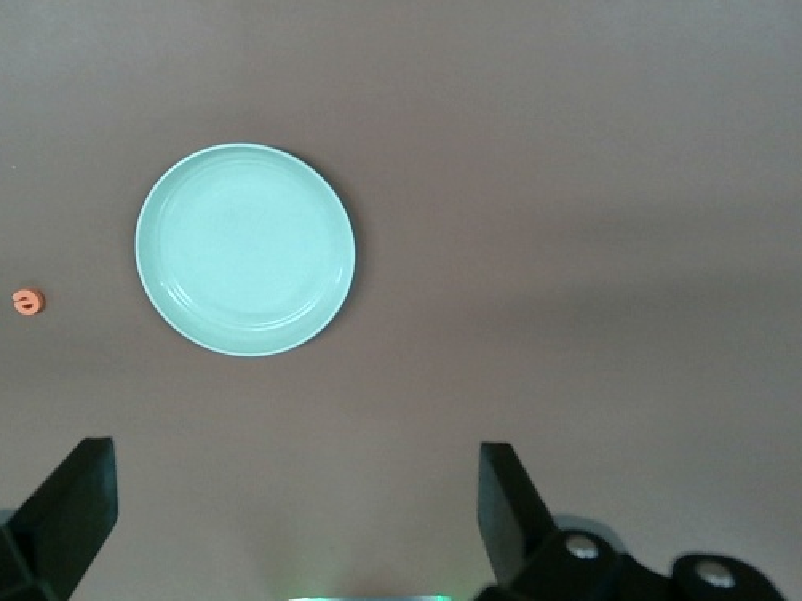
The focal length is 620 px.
[request] In this image, is the blue plate at column 242, row 237 less than 21 in from the tips of the fingers?
[reply] yep
